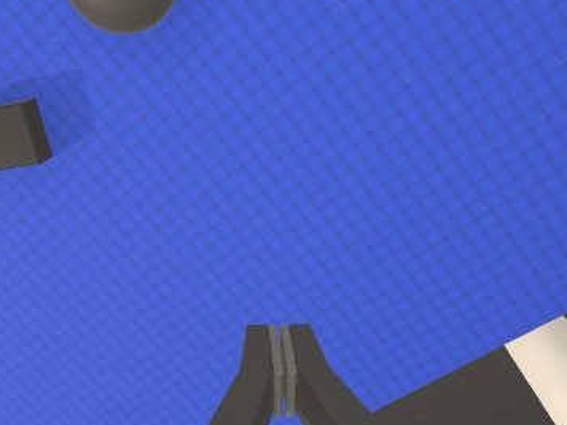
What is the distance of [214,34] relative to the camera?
1.073ft

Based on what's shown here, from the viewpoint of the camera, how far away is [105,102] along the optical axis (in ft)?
1.125

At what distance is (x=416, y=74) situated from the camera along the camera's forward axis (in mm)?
335

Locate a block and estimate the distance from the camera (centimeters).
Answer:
(7, 136), 32.9 centimeters

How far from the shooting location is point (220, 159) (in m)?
0.356

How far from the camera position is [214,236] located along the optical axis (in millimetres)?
376

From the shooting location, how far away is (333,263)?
382mm

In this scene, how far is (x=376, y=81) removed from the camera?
337mm

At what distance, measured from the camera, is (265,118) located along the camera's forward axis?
0.346 meters
